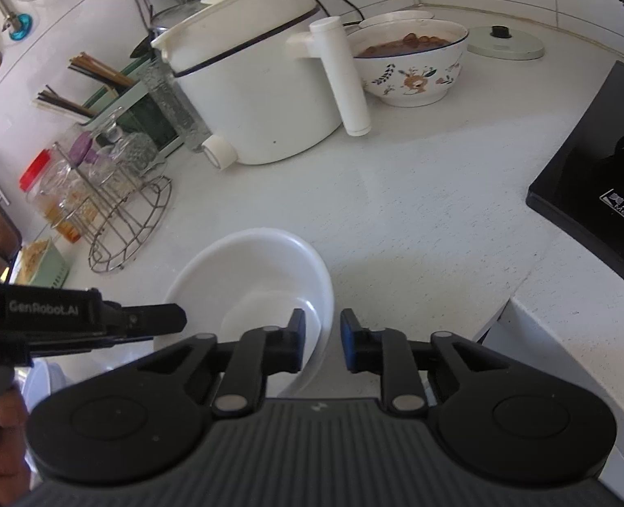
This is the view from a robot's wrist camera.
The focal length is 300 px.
Input: Give me the depth of the surface at [139, 75].
Output: About 14.5 inches.
Input: Assess if the surface at [276, 67] is at a larger distance from the camera than the surface at [132, 241].
Output: No.
Input: From this vantage point, how far off is the surface at [90, 180]?
Output: About 12.3 inches.
